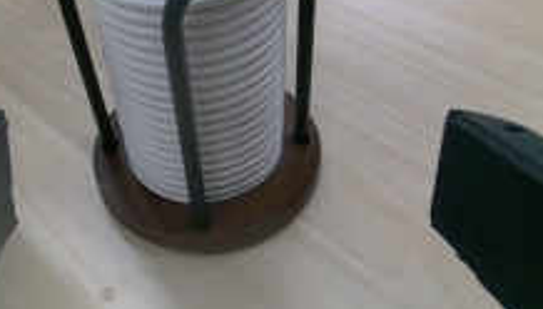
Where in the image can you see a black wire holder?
(183, 43)

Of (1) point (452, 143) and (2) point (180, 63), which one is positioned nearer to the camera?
(1) point (452, 143)

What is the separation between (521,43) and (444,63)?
0.155 feet

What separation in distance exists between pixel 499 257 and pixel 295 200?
148 mm

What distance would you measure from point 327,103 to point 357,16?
0.263ft

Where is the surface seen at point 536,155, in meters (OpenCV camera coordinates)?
(0.037, 0.000, 0.086)

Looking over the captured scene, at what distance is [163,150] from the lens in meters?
0.210

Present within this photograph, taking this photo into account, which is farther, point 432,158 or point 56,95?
point 56,95

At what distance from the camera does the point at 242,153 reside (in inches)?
8.60

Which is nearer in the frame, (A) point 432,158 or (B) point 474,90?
(A) point 432,158

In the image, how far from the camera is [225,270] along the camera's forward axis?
22.7cm

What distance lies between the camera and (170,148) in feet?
0.681

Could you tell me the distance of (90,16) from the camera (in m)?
0.344

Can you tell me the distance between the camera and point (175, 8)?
144 mm

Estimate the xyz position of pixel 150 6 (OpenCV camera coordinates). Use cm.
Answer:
(-3.7, -4.6, 16.0)

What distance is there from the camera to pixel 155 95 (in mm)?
189

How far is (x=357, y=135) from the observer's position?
0.910 ft

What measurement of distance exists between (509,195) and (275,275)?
0.494 feet
